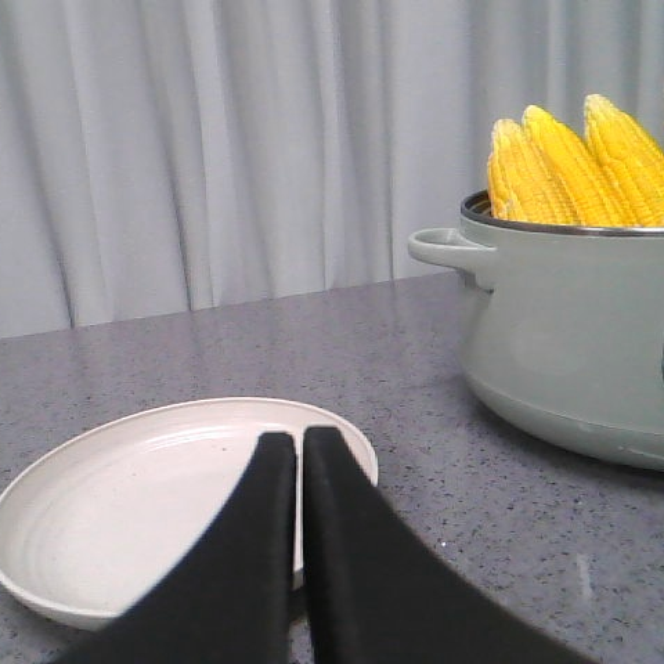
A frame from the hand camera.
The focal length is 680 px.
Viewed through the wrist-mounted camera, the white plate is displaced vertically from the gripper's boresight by 17.2 cm down.
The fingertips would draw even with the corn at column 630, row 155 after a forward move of 37.2 cm.
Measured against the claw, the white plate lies left.
